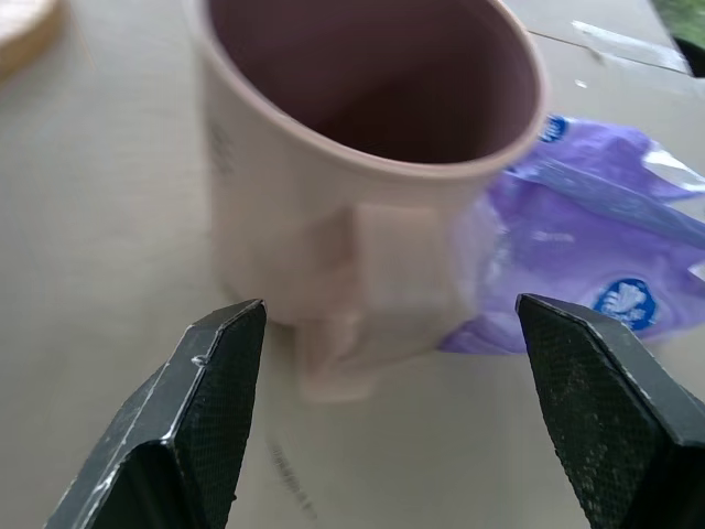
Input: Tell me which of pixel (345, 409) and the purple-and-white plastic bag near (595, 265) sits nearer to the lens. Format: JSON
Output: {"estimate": "pixel (345, 409)"}
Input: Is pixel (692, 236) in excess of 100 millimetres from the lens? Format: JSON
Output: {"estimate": true}
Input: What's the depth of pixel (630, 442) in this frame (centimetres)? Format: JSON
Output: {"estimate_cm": 6.2}
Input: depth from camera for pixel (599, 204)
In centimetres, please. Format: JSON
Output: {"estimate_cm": 17.1}
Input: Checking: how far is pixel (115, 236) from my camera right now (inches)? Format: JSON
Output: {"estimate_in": 6.6}
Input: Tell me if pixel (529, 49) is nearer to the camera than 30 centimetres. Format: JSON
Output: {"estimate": true}
